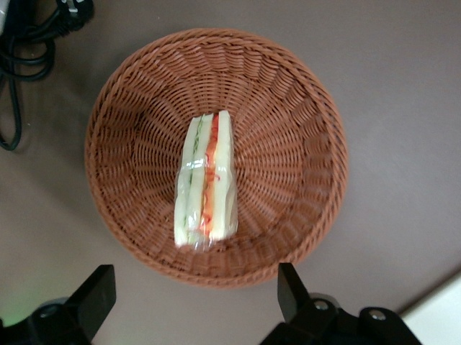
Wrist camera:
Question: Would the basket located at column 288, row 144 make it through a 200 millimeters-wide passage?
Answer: no

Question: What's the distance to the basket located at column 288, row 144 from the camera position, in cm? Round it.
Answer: 33 centimeters

